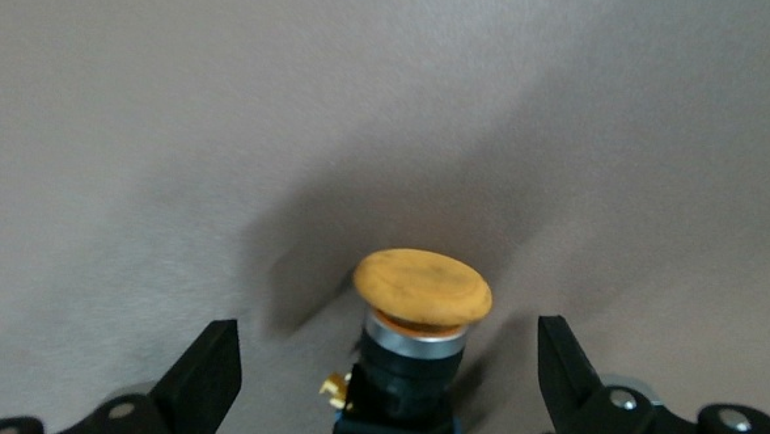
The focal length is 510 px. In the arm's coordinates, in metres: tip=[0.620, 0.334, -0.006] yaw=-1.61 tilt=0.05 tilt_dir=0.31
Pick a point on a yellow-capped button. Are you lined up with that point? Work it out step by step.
Yellow-capped button: pixel (419, 317)
Where the gripper would land: (388, 327)
Gap right in the picture: about 0.011 m
Gap up in the picture: about 0.017 m
Picture right, in the arm's axes = (cos(yaw), sin(yaw)) = (cos(-1.61), sin(-1.61)) = (-0.039, -0.999)
Picture up, in the arm's axes = (-sin(yaw), cos(yaw)) = (0.999, -0.039)
Move = gap right * picture right + gap up * picture up = 0.011 * (-0.039, -0.999) + 0.017 * (0.999, -0.039) = (0.017, -0.012) m
Goal = tip + move = (0.620, 0.334) + (0.017, -0.012) = (0.637, 0.322) m
Distance to move = sqrt(0.017^2 + (-0.012)^2) = 0.021 m
Lined up (within 0.02 m)? 0.021 >= 0.02, so no
